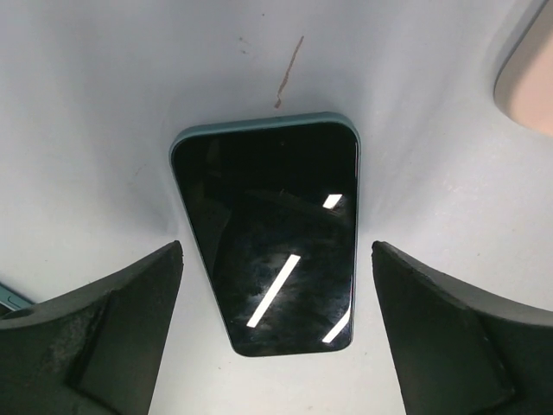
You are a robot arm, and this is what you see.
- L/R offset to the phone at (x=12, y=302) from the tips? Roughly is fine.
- Maybe 0.14 m to the left.
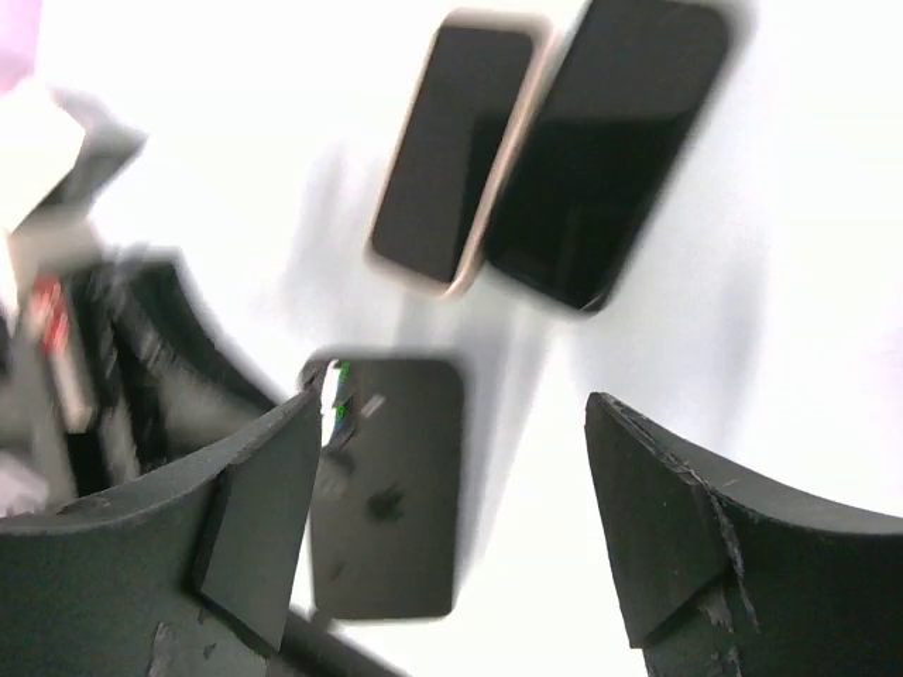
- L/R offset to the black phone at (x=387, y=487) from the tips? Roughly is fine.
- Maybe 0.03 m to the left.
